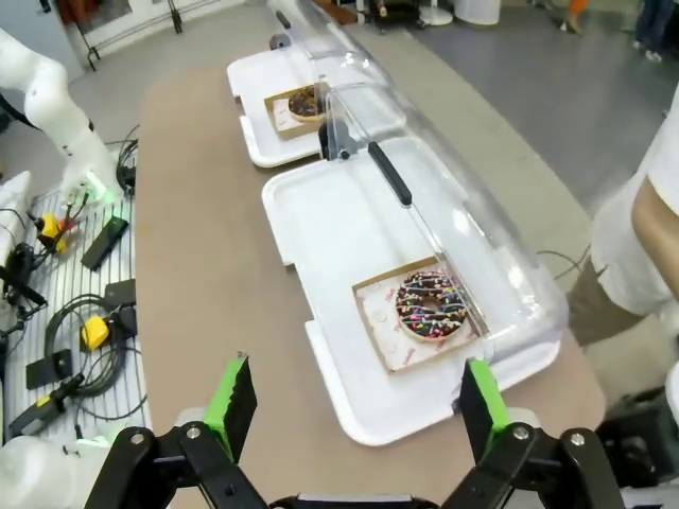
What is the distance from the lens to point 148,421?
23.60 inches

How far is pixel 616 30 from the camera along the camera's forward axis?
9.535ft

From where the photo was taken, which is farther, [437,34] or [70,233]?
[437,34]

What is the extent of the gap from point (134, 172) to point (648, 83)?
3.840 m

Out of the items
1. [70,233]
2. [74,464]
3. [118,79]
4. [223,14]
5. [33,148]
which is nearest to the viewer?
[74,464]

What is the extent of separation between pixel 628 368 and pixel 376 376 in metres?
1.429

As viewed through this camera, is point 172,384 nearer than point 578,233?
Yes

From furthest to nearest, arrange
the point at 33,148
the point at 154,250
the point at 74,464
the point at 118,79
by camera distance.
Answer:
the point at 118,79
the point at 33,148
the point at 154,250
the point at 74,464

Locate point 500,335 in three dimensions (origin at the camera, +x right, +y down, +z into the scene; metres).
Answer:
(0.142, 0.064, 0.319)

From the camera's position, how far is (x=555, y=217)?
65.42 inches

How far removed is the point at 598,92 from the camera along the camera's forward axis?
2.216 metres

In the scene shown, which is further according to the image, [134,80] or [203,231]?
[134,80]

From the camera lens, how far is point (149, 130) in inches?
32.32

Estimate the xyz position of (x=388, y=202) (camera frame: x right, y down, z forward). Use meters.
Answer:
(0.078, -0.099, 0.612)

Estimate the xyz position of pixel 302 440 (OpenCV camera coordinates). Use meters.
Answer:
(-0.046, 0.218, 0.438)

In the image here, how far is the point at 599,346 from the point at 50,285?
191.0 centimetres

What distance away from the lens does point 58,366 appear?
64.6 cm

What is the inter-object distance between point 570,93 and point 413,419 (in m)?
2.726

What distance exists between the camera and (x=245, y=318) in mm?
534

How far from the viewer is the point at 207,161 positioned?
72.5cm

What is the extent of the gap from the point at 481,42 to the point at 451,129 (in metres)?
1.290

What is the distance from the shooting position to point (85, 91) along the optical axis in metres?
2.687

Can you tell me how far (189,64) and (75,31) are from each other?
1650mm
